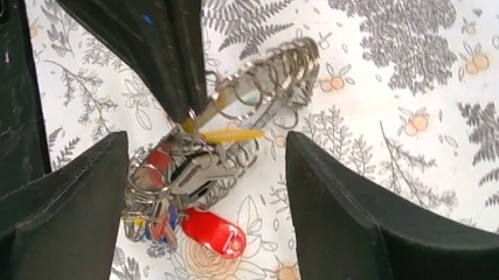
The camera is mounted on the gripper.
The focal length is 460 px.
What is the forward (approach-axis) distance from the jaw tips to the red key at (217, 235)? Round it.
4 cm more.

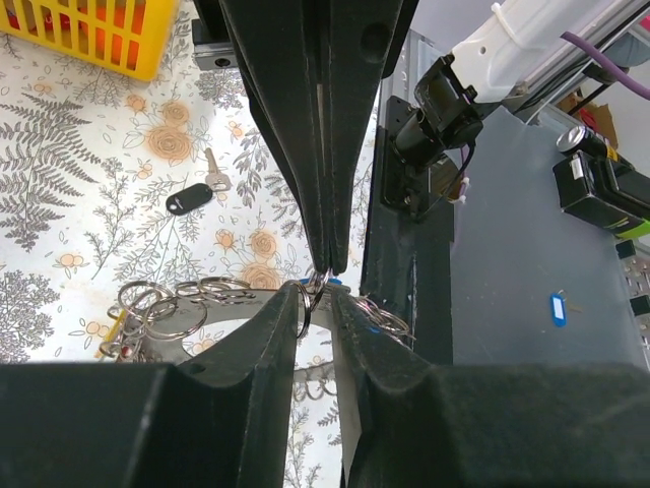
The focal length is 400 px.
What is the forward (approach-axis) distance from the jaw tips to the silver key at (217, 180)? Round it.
23 cm more.

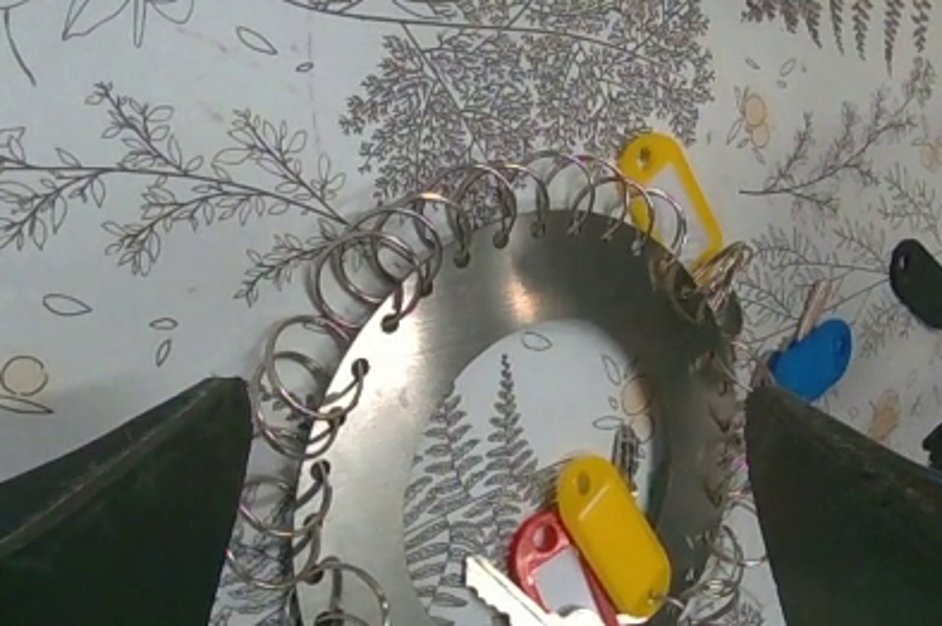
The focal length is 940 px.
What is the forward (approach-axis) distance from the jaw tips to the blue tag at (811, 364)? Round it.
10 cm more.

